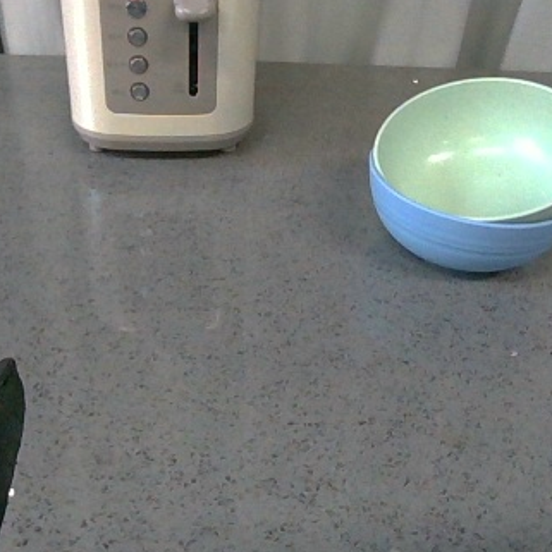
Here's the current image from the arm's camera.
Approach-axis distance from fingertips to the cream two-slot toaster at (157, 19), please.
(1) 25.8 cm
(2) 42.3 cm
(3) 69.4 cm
2
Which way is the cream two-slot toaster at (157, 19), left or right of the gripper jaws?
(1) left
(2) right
1
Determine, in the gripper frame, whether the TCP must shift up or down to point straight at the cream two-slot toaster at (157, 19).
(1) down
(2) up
1
